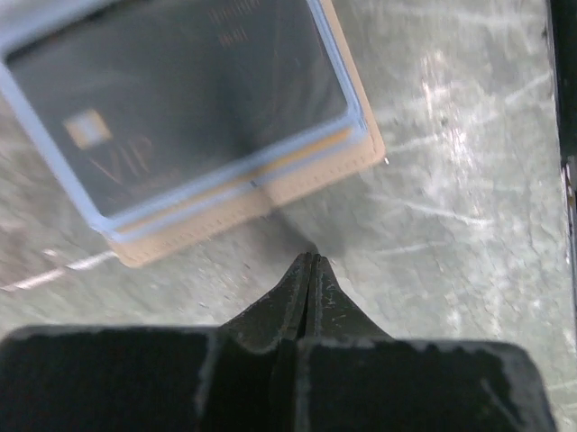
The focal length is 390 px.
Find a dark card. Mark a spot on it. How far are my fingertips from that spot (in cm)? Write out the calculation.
Where the fingertips would meet: at (314, 264), depth ≈ 14.9 cm
Dark card: at (173, 83), depth ≈ 11.2 cm
Ahead = object depth - fingertip depth = 11.2 - 14.9 = -3.7 cm
Right of the fingertips ≈ -3.9 cm
Down from the fingertips ≈ -5.7 cm
Distance = sqrt(ahead^2 + right^2 + down^2) = sqrt((-3.7)^2 + (-3.9)^2 + (-5.7)^2) = 7.8 cm
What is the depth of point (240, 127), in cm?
11.8
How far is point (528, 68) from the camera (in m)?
0.134
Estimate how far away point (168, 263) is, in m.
0.150
